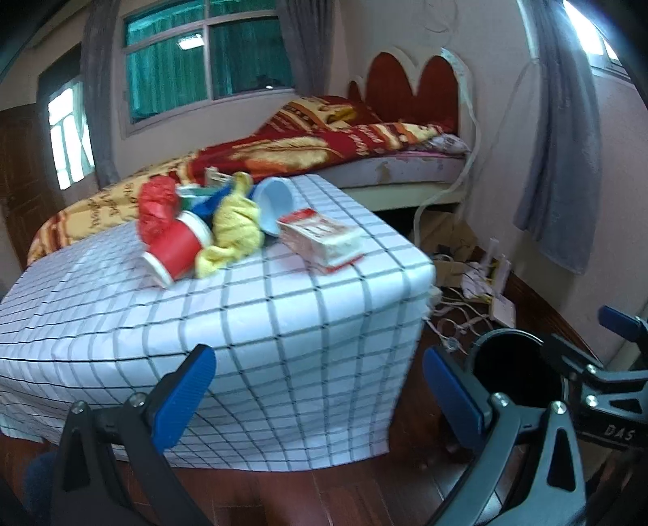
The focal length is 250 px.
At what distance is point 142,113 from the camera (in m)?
1.422

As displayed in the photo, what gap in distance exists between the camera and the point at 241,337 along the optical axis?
0.703 ft

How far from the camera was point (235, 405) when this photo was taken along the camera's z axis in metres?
0.278

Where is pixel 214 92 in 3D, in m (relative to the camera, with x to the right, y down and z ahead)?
(-0.882, -1.596, 1.567)

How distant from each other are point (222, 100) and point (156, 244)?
82.03 inches

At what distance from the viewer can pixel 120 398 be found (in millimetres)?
202

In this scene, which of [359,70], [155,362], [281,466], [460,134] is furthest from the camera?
[359,70]

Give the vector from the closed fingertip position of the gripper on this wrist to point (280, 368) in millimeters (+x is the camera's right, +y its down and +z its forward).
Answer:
(-39, 64, 119)

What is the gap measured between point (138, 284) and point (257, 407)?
0.779 ft

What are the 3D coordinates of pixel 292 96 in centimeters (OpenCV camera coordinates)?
(-21.5, -157.4, 174.3)

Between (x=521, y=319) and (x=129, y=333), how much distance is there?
1.060 m

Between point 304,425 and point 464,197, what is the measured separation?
1098 mm

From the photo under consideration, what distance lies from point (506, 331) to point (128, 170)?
2.599m

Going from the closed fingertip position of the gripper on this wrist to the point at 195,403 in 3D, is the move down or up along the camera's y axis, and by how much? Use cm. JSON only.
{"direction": "down", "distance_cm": 2.1}

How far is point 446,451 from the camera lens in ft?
1.328

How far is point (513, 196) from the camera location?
0.695 m

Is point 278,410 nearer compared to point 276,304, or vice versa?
point 276,304

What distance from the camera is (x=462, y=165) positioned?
32.88 inches

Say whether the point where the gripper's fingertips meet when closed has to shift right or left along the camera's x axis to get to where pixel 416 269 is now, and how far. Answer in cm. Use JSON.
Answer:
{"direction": "right", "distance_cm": 10.6}

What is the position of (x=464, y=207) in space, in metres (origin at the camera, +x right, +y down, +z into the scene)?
(0.683, -0.318, 0.969)

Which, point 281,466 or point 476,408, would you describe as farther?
point 281,466

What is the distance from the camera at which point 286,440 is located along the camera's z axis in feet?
1.253

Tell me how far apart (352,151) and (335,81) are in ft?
5.392

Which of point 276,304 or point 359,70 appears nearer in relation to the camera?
point 276,304

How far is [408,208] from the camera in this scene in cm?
101.4

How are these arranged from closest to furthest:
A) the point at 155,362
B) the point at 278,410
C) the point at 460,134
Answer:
the point at 155,362
the point at 278,410
the point at 460,134

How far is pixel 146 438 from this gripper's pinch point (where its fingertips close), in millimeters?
97
